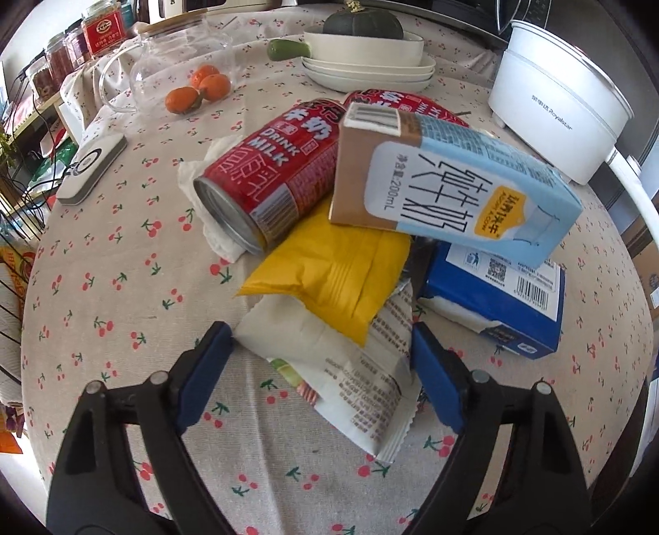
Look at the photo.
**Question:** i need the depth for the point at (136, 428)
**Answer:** 8.4 cm.

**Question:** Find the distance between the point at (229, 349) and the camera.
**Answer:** 10.8 cm.

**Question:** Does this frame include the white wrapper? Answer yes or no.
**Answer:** Yes.

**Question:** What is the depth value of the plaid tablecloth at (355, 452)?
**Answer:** I can't find the plaid tablecloth in this picture.

